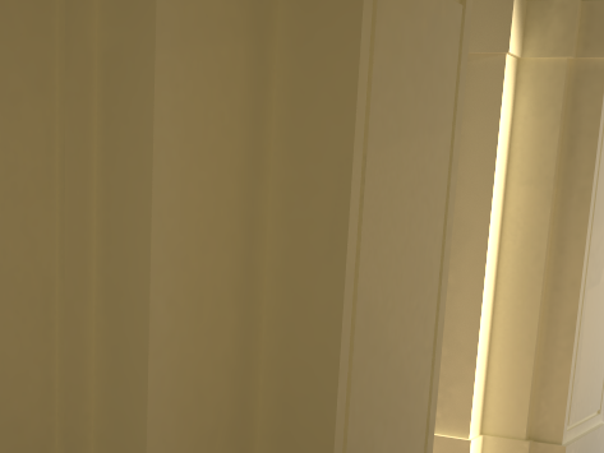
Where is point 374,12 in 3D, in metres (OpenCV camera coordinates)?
(0.34, -0.98, 5.70)

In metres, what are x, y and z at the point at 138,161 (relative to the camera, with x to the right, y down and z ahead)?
(-0.69, -0.26, 4.94)

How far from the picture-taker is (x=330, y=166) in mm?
5629

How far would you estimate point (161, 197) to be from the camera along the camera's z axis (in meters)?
4.97

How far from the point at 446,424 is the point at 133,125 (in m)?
5.51

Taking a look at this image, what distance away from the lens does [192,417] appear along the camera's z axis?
17.2 ft

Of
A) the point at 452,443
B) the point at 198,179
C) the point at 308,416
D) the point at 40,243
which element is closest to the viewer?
the point at 40,243

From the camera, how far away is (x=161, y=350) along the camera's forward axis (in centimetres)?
501

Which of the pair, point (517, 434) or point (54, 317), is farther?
point (517, 434)

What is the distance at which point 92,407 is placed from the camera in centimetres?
506

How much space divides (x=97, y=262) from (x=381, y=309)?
164 centimetres

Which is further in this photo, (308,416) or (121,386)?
(308,416)

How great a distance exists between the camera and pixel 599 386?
1054 centimetres

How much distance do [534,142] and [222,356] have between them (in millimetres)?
4962

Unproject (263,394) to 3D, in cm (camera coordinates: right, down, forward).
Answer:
(-20, 86, 579)

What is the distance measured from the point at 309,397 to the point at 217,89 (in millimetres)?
1544

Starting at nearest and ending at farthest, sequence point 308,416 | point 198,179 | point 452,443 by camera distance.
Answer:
1. point 198,179
2. point 308,416
3. point 452,443

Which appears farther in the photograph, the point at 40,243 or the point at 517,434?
the point at 517,434

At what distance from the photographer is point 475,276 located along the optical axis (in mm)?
9569

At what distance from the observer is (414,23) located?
609 cm

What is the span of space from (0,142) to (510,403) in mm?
6206

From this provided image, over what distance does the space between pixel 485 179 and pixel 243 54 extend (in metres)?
4.43

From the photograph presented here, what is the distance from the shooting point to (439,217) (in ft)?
21.7
